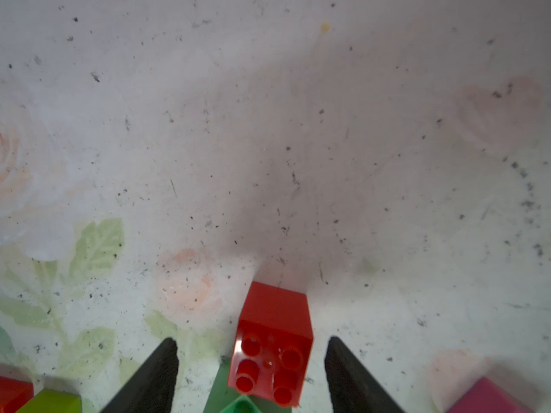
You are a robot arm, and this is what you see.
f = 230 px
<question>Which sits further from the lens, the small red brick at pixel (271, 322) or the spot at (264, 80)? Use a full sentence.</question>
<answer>Of the two, the spot at (264, 80) and the small red brick at pixel (271, 322), the farther is the spot at (264, 80).</answer>
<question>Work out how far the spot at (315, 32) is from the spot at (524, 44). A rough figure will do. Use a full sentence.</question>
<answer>As the crow flies, the spot at (315, 32) to the spot at (524, 44) is 9 centimeters.</answer>
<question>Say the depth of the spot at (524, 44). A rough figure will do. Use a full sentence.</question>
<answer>The image puts the spot at (524, 44) at a depth of 11 centimeters.</answer>
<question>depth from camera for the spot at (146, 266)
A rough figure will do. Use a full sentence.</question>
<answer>Relative to the camera, the spot at (146, 266) sits at a depth of 13 centimeters.</answer>
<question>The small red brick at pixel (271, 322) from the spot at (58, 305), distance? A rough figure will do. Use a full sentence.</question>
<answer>The 3D distance between the small red brick at pixel (271, 322) and the spot at (58, 305) comes to 15 centimeters.</answer>
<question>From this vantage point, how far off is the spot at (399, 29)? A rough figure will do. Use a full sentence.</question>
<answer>The spot at (399, 29) has a depth from the camera of 12 centimeters.</answer>
